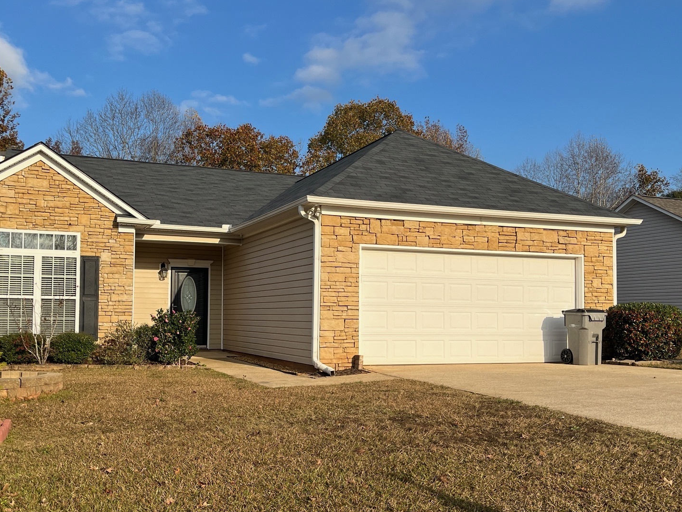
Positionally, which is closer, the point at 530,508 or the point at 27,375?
the point at 530,508

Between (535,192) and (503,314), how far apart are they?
3.09 metres

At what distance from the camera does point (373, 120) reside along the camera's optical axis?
126ft

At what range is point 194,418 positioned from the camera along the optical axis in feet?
22.6

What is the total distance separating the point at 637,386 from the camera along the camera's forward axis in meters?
9.47

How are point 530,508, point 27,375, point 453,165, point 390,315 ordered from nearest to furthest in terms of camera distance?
point 530,508
point 27,375
point 390,315
point 453,165

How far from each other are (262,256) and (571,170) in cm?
3433

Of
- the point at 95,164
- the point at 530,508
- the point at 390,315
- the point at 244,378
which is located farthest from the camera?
the point at 95,164

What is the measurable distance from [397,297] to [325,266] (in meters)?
1.66

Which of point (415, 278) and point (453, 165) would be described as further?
point (453, 165)

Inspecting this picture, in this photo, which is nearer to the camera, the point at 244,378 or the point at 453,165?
the point at 244,378

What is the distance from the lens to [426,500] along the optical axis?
4.13 meters

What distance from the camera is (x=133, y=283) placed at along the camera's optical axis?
13931mm

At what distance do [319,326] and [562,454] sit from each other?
6538 millimetres

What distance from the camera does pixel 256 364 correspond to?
13.0m

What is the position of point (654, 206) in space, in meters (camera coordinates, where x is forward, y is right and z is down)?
(24.06, 11.51, -1.81)

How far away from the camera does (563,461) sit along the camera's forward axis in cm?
512

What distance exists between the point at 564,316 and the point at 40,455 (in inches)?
428

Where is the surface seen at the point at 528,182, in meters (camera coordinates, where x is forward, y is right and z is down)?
(15.09, 4.33, -1.68)

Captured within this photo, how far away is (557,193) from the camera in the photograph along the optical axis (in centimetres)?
1474

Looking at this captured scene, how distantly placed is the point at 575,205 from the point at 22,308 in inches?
458

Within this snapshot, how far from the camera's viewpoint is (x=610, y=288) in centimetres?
1398

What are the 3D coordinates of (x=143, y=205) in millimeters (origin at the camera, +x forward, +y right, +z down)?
(15844, -4855, -1242)
